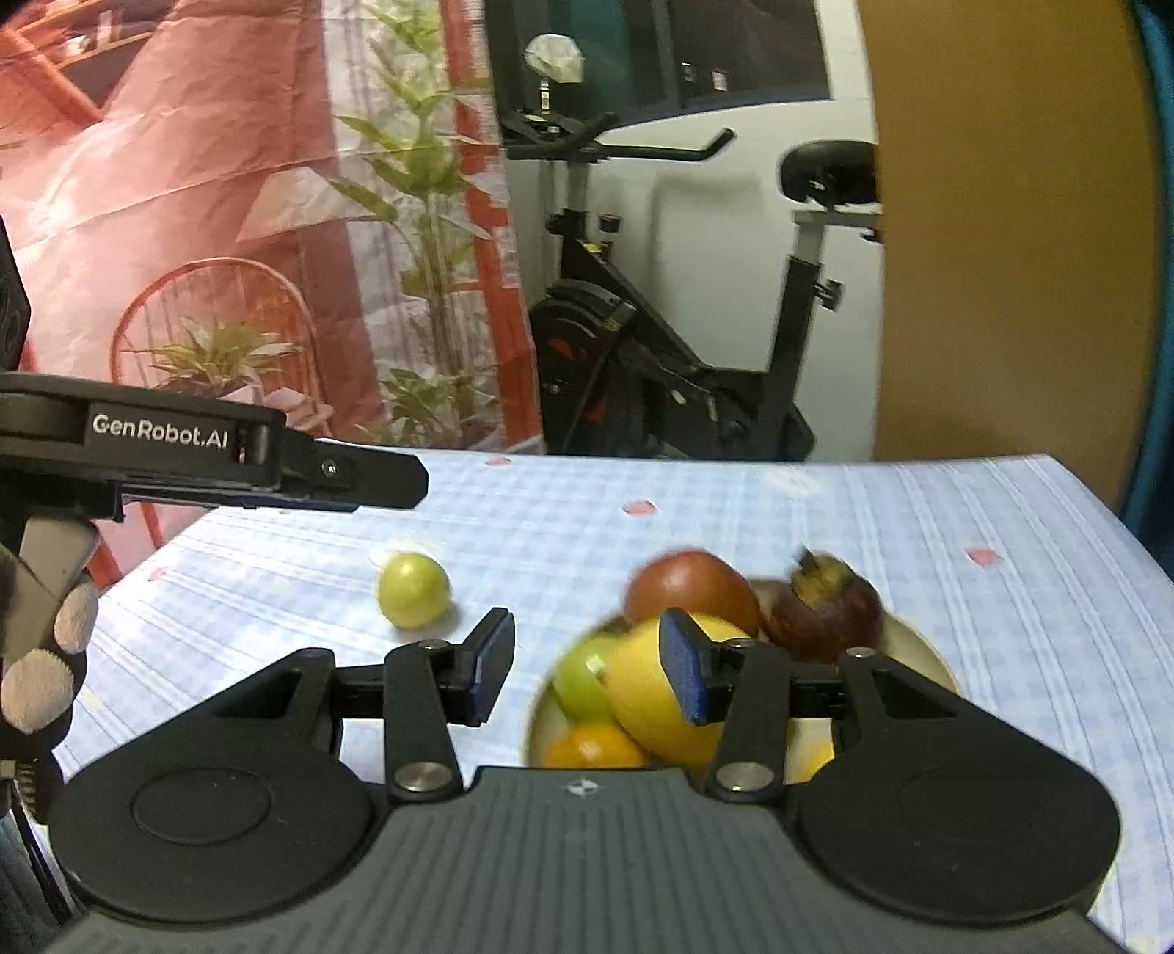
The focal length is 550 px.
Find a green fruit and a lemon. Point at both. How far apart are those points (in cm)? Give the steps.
Green fruit: pixel (413, 594), depth ≈ 30.7 cm
Lemon: pixel (642, 697), depth ≈ 17.8 cm
Gap across the image ≈ 12.0 cm
Depth gap = 30.7 - 17.8 = 12.9 cm
Total distance = √(gap across the image² + depth gap²) = √(12.0² + 12.9²) = 17.6 cm
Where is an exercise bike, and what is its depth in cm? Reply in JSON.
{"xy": [621, 382], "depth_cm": 125.2}
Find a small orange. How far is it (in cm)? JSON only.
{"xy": [593, 743], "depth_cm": 18.9}
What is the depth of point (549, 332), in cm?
134.3
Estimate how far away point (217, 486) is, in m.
0.124
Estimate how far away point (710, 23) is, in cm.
105.2
